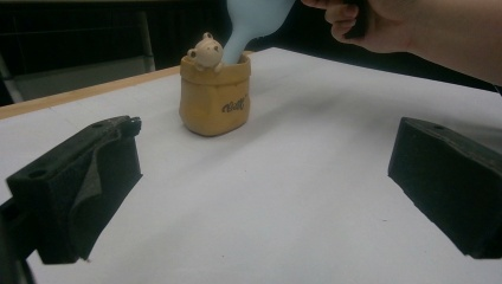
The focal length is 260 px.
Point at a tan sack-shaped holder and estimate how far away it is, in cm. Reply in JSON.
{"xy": [214, 103], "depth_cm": 26.3}
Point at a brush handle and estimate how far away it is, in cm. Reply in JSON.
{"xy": [358, 31], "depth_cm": 30.7}
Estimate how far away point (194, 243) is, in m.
0.17
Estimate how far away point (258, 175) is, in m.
0.23
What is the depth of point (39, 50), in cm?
131.0
